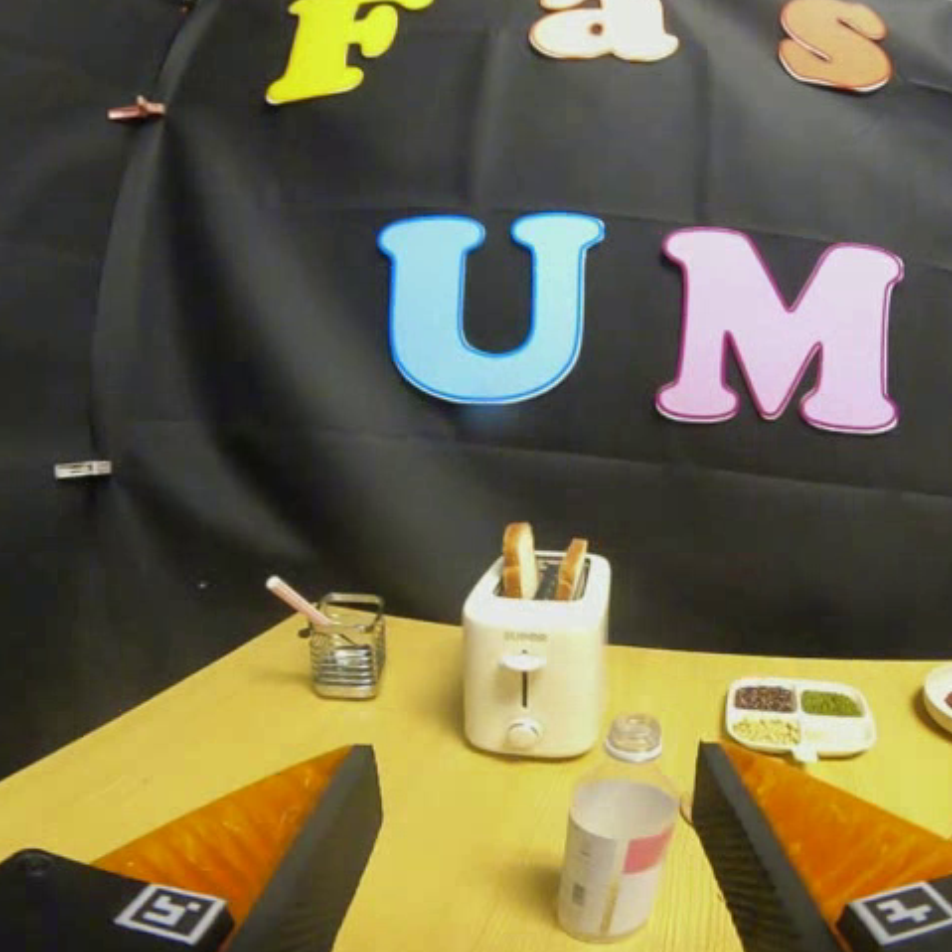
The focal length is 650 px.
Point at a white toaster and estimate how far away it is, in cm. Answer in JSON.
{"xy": [529, 634], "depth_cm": 55.8}
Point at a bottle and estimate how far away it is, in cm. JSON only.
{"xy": [627, 803], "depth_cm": 31.0}
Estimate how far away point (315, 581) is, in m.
0.964
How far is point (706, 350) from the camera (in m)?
0.861
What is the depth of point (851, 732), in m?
0.600
